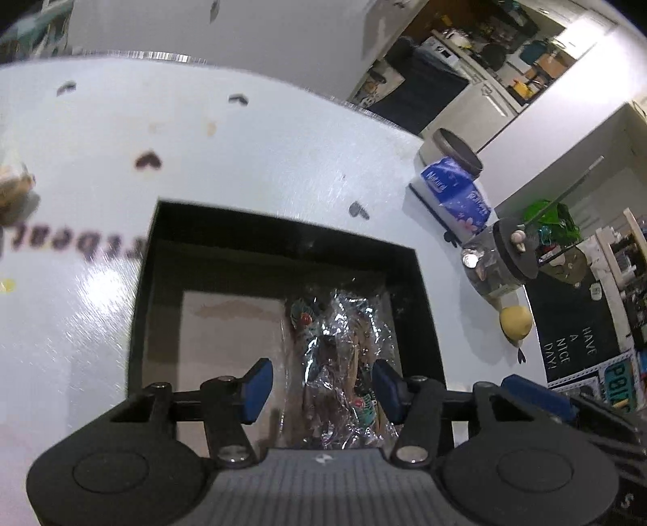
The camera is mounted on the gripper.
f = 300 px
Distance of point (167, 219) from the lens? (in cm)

Approximately 17.0 cm

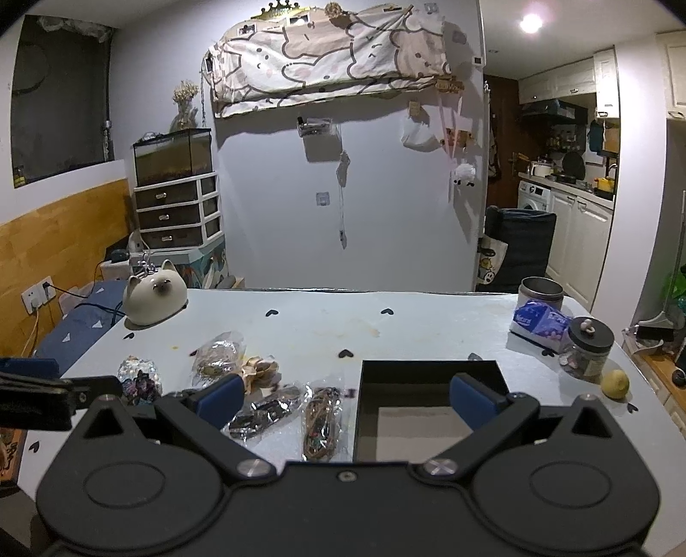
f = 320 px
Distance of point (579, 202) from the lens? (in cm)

Approximately 186.7 cm

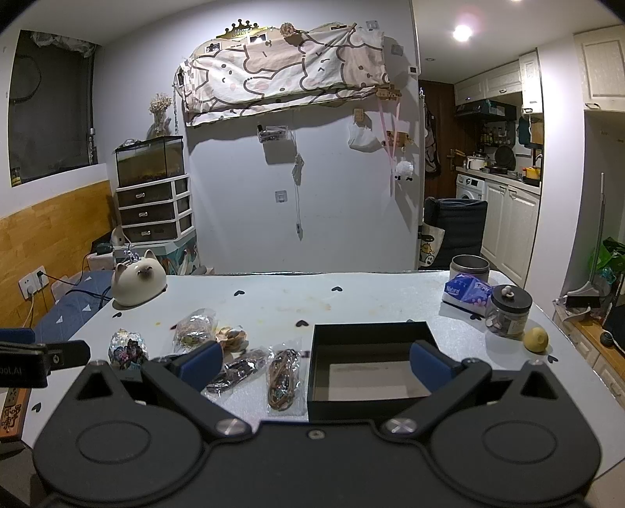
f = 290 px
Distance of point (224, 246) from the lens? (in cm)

Approximately 150.0 cm

